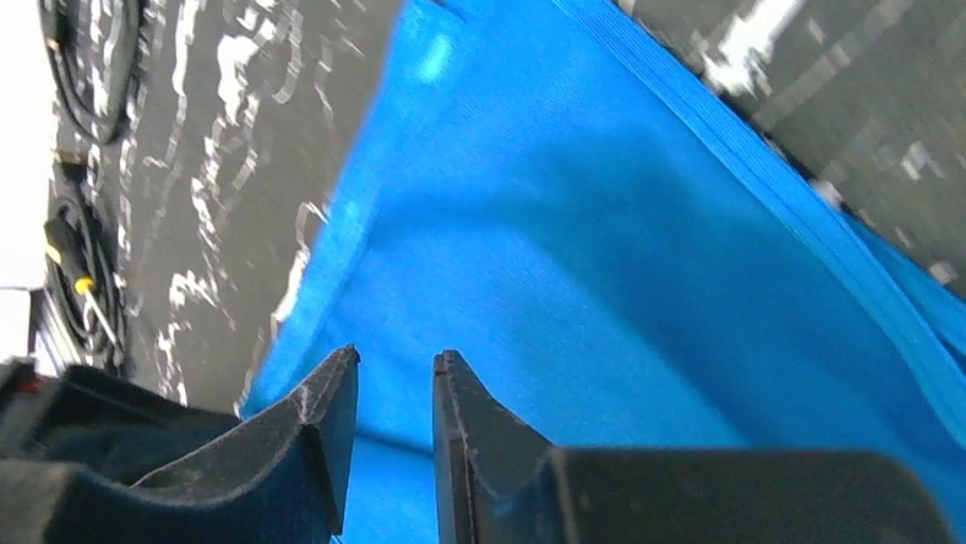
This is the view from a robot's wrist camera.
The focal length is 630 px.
Compared with the jaws, the cloth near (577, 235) is off to the right.
The z-distance from the camera to the cloth is 17.6cm.
